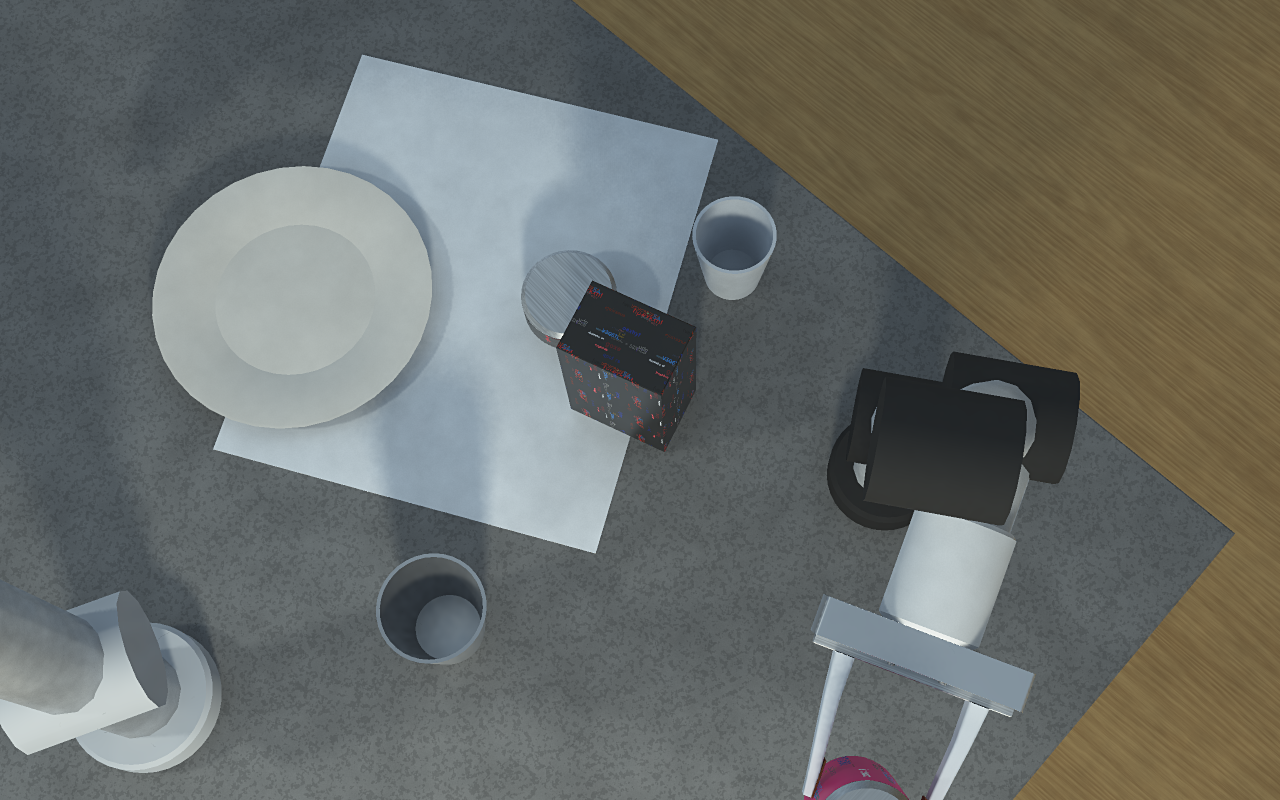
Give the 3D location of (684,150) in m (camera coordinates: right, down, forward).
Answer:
(0.041, -0.232, 1.470)

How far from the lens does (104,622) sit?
1.138 m

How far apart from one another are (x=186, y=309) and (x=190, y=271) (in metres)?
0.037

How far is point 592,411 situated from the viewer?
1.369 metres

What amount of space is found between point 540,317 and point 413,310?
0.392ft

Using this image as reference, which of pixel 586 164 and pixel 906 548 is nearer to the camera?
pixel 906 548

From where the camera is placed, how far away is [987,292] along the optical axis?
95.07 inches

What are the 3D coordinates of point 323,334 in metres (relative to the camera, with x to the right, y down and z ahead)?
(-0.285, -0.059, 1.420)

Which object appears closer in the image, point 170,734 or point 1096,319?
point 170,734

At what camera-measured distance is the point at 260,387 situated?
1.401m

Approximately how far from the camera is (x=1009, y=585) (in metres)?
1.336

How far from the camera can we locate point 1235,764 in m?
2.188

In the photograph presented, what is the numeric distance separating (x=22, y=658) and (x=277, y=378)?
0.451m

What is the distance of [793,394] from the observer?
4.574ft

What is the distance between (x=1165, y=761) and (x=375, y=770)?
131.4cm

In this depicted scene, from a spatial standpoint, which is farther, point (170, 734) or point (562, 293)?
point (562, 293)

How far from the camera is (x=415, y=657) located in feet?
4.079
